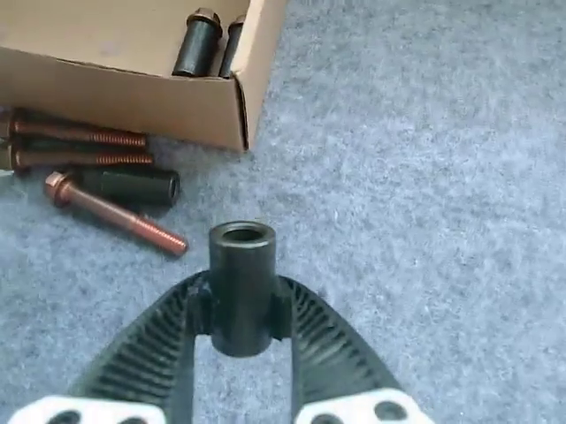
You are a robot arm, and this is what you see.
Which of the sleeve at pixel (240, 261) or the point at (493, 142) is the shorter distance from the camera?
It looks like the sleeve at pixel (240, 261) is nearer.
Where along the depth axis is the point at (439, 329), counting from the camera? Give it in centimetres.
The camera is 19.1cm from the point at (439, 329).
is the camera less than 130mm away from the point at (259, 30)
No
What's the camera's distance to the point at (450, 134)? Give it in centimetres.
22.3cm or so.
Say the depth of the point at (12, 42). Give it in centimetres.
About 24.5cm from the camera.
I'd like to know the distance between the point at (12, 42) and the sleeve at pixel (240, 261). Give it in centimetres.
About 24.2cm apart.
